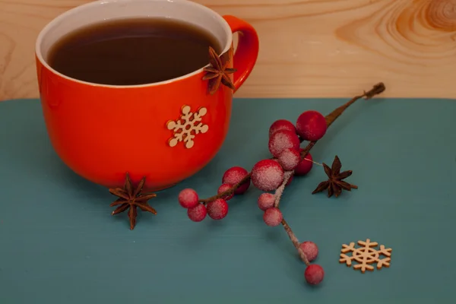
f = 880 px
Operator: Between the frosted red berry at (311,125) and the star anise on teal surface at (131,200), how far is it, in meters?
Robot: Just about 0.106 m.
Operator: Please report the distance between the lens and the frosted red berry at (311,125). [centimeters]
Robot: I'd say 47.8 cm.
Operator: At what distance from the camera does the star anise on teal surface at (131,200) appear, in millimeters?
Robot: 453 mm from the camera.
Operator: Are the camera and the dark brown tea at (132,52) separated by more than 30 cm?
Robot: yes
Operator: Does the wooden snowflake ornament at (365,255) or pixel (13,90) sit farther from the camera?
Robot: The more distant is pixel (13,90).
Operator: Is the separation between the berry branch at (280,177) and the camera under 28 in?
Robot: yes
